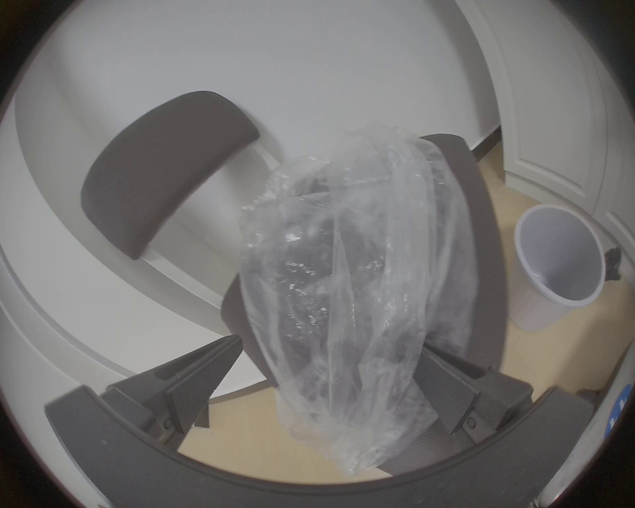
the point at (197, 307) depth (from camera): 0.332 m
camera depth of the point at (418, 128): 0.476 m
the point at (204, 248) range from camera: 0.485 m
the point at (387, 113) camera distance: 0.427 m
far object the point at (251, 376) vs the point at (231, 189): the point at (251, 376)
the point at (251, 376) ↔ the point at (204, 248) distance: 0.471 m
sensor-to-point at (222, 118) distance: 0.279 m
